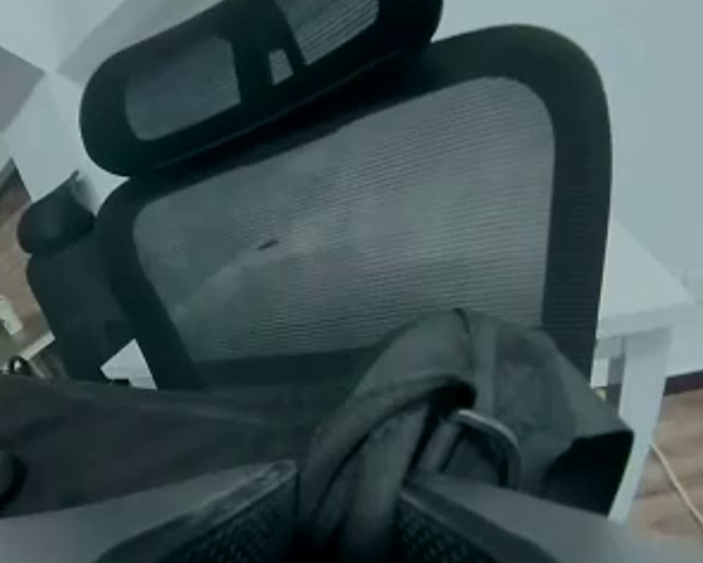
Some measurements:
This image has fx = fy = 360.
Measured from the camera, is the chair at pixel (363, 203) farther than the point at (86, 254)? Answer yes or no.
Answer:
No.
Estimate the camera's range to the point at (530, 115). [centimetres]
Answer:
Roughly 24.5 cm.
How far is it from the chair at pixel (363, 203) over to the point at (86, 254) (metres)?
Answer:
Roughly 0.919 m.
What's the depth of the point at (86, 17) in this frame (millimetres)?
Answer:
Roughly 671 mm.
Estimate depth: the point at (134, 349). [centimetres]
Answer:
Roughly 57.2 cm.
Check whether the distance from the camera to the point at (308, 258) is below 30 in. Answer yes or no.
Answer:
Yes.
